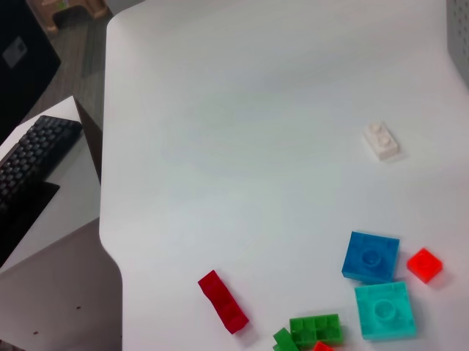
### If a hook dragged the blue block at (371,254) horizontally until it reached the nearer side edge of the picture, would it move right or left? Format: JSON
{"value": "right"}

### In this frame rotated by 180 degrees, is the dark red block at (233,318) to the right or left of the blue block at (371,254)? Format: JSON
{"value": "right"}

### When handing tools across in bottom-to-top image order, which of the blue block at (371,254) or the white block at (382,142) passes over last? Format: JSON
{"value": "the white block"}

